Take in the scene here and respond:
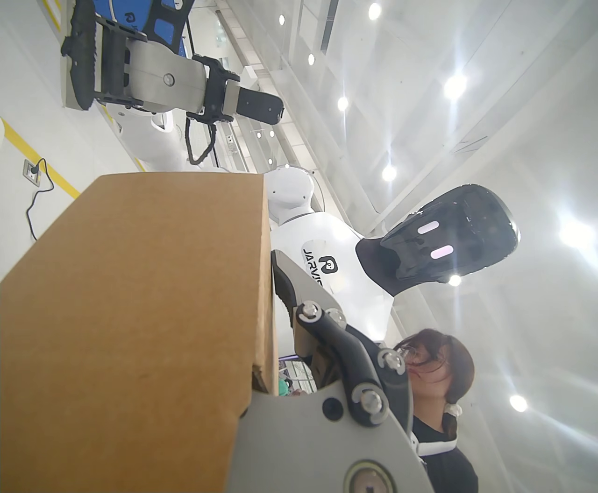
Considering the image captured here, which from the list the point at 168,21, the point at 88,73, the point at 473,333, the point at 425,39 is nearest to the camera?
the point at 88,73

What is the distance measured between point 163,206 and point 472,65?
17.219 ft

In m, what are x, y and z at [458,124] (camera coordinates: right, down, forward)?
(2.968, -2.171, 3.645)

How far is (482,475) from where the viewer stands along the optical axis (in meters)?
4.09

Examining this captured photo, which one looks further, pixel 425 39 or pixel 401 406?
pixel 425 39

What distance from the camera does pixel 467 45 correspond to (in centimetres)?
307.1

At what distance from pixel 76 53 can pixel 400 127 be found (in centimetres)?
540.6

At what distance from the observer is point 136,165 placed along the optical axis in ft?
10.01

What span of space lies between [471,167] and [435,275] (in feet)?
15.33

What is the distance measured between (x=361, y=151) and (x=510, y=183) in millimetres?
2942

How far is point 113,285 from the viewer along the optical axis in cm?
6.0

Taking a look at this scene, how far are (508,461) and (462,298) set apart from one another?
346.0 centimetres

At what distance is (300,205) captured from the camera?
524 millimetres

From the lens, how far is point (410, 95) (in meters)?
3.94

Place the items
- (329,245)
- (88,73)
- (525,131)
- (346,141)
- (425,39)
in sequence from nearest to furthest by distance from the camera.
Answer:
(88,73), (329,245), (525,131), (425,39), (346,141)

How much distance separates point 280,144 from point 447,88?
4.37 meters

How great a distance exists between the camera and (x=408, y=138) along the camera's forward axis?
437.1 centimetres

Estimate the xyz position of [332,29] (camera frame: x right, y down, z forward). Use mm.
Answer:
(1037, -4918, 4676)

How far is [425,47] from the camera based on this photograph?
3426 millimetres

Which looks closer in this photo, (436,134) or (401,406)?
(401,406)

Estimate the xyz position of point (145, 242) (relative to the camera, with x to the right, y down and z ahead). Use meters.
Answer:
(-0.045, -0.003, 0.071)

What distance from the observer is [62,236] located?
2.81 inches

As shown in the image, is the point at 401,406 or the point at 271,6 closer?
the point at 401,406
